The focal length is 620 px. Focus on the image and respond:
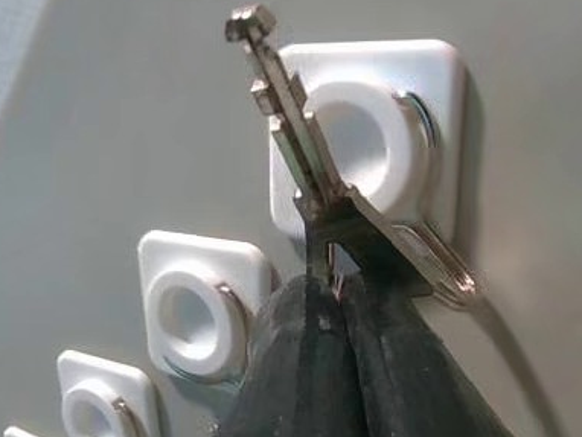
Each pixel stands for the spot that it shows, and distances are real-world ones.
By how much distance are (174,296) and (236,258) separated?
0.076ft

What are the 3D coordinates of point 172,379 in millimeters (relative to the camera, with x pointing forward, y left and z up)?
(180, 35, -48)

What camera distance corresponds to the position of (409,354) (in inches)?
2.76

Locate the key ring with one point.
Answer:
(424, 251)

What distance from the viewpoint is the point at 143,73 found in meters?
0.161

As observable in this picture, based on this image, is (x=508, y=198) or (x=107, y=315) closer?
(x=508, y=198)

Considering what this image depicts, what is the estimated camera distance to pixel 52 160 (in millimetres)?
189

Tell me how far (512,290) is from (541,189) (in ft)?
0.067

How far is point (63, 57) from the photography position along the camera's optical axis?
0.585 feet

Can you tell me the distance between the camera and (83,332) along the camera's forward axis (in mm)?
197

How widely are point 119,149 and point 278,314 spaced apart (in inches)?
4.06

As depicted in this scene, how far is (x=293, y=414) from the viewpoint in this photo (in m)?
0.063

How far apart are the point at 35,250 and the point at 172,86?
0.278 feet

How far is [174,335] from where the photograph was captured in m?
0.165

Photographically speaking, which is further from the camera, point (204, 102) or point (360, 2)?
point (204, 102)

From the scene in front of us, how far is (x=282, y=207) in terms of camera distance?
0.454 ft

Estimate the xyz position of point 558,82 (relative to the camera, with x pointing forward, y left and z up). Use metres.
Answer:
(0.109, -0.046, 0.023)

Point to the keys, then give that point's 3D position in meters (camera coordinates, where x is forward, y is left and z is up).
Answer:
[291,133], at (0.100, 0.000, 0.014)

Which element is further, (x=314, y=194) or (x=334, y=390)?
(x=314, y=194)
